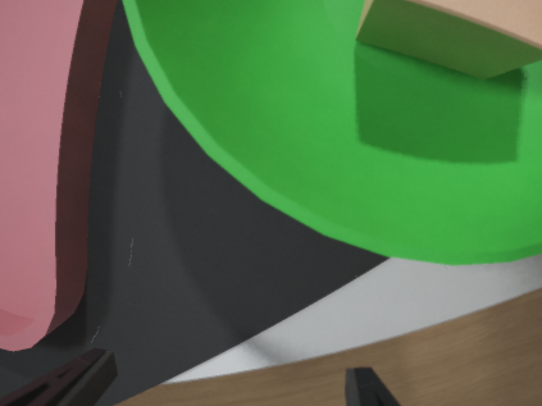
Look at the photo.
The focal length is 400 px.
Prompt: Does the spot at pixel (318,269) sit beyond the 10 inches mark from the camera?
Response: No.

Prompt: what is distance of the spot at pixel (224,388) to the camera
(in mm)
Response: Approx. 1120 millimetres.

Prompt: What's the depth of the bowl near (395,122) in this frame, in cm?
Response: Approx. 13.2 centimetres.

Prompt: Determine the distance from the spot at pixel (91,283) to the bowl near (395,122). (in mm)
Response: Approx. 141 millimetres.

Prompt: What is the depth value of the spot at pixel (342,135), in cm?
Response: Approx. 12.4 centimetres.

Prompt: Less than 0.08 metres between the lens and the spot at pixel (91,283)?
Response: No.

